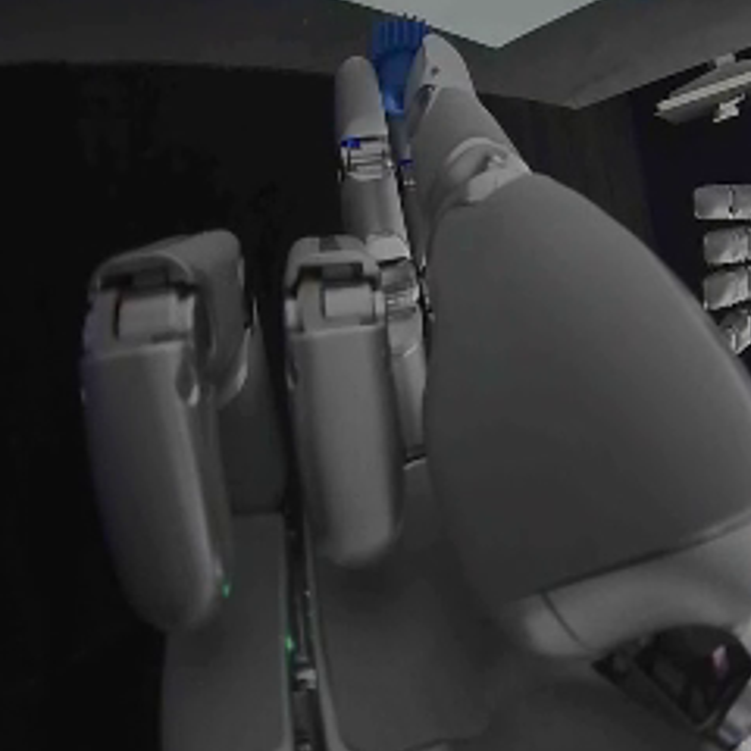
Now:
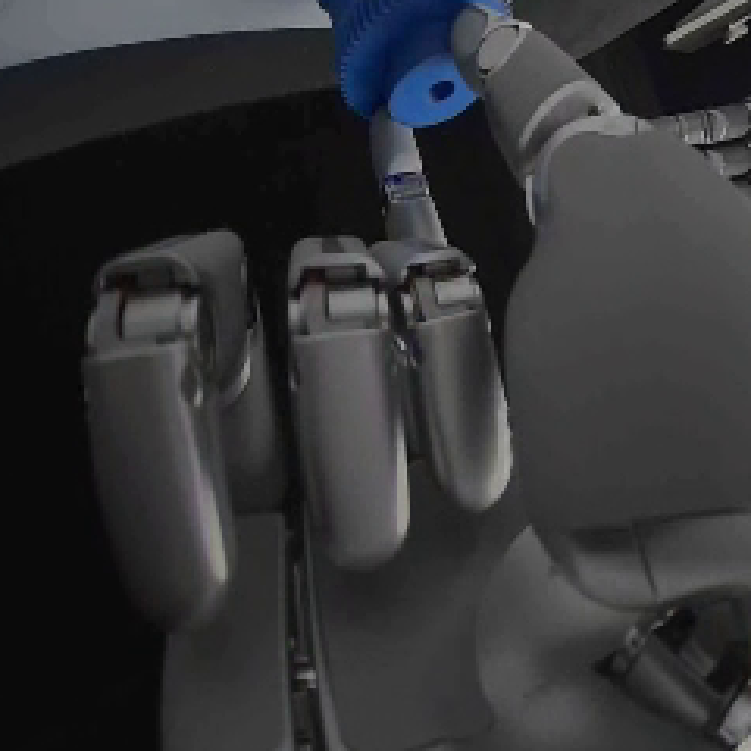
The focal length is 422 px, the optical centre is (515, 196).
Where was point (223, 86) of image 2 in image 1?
[209, 37]
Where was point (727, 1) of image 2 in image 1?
[724, 80]
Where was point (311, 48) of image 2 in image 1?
[315, 20]
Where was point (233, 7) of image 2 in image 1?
out of view
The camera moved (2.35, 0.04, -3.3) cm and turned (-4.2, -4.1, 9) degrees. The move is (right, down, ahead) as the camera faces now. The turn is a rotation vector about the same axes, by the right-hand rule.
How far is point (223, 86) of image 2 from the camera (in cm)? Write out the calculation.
In image 1: (209, 37)
Lens distortion: too large to triangulate
Depth by eye ≈ 20.0 cm
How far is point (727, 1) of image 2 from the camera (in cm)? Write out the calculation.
In image 1: (724, 80)
Lens distortion: too large to triangulate
Depth by eye ≈ 139.3 cm
